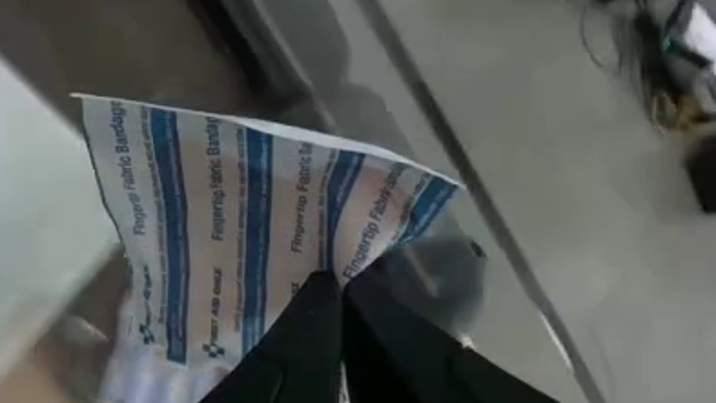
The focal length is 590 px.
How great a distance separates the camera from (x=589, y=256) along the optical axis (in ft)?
6.371

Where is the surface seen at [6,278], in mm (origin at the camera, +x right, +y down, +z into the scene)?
(-153, 33, 242)

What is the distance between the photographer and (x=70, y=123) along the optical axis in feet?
0.899

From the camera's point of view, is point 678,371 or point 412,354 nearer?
point 412,354

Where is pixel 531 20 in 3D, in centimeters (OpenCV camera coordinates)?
(55.7, -58.8, 200.4)

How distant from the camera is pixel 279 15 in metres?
0.301

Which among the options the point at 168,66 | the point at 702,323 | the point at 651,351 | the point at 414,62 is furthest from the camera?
the point at 702,323

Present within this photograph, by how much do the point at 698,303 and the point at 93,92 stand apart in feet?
8.318

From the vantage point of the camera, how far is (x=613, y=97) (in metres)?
2.260

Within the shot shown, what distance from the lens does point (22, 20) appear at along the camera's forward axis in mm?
268

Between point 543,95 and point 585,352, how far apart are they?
2.625ft

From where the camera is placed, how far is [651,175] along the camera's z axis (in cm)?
231.9

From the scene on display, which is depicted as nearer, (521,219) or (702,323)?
(521,219)

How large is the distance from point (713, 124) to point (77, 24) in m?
2.941

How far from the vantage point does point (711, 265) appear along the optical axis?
247.8 cm

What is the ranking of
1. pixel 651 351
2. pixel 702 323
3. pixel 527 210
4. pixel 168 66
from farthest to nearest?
pixel 702 323 > pixel 651 351 > pixel 527 210 > pixel 168 66

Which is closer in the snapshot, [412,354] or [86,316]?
[412,354]

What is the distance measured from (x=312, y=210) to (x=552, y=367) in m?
1.857

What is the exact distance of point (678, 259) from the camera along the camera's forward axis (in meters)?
2.321

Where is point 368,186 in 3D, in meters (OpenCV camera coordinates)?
(0.002, -0.003, 0.107)

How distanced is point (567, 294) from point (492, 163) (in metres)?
0.465

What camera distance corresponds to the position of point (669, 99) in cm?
250.4

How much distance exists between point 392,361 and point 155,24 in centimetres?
29.1
